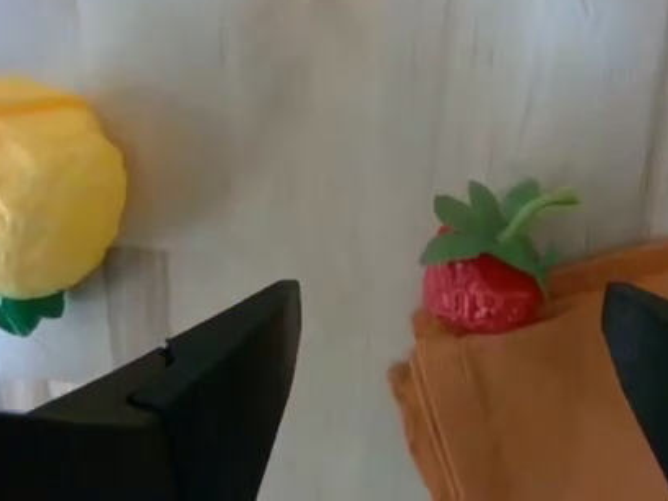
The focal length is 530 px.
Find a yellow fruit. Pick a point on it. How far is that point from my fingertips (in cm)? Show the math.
Where the fingertips would meet: at (454, 303), depth ≈ 11.0 cm
Yellow fruit: at (17, 190), depth ≈ 12.2 cm
Ahead = object depth − fingertip depth = 12.2 − 11.0 = 1.2 cm
Right of the fingertips ≈ -10.0 cm
Down from the fingertips ≈ -2.4 cm
Straight-line distance = √(ahead² + right² + down²) = √(1.2² + (-10.0)² + (-2.4)²) = 10.4 cm
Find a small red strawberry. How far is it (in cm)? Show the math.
Location: (483, 287)
Edges: (434, 238), (548, 267)
Size in pixels = √((548 − 434)² + (267 − 238)²) = 118 px
Actual size ≈ 3.2 cm
Depth = focal length × actual size / size in pixels = 530 × 3.2 / 118 = 14.4 cm
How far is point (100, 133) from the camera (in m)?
0.14
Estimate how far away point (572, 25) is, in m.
0.14
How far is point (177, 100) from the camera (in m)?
0.16
